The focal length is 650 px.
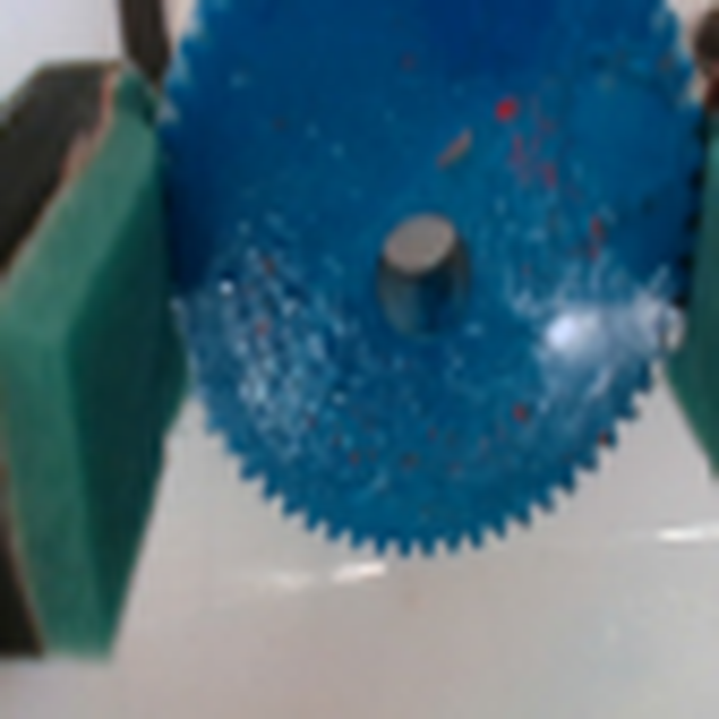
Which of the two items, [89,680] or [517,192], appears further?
[89,680]

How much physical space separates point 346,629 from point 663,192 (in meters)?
0.320

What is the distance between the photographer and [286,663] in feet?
1.217

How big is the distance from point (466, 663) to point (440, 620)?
35 millimetres

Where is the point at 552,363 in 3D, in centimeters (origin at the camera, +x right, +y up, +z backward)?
(3.3, -0.1, -11.2)

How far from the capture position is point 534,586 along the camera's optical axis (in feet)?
1.155

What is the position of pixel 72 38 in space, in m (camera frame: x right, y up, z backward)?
(-0.173, 0.191, -0.343)

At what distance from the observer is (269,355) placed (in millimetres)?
113

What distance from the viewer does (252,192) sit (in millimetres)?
102

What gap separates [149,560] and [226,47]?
0.333m

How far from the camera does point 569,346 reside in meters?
0.110

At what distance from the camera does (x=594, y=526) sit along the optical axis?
347 mm

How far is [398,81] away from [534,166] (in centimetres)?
2.6

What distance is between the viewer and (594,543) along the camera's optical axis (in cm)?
35.0

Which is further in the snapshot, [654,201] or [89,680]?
[89,680]

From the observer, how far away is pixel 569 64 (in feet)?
0.305

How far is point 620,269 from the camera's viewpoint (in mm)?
105

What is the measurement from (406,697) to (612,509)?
165mm

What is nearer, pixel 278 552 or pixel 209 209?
pixel 209 209

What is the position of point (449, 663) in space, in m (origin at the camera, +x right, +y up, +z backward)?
(0.050, -0.178, -0.356)
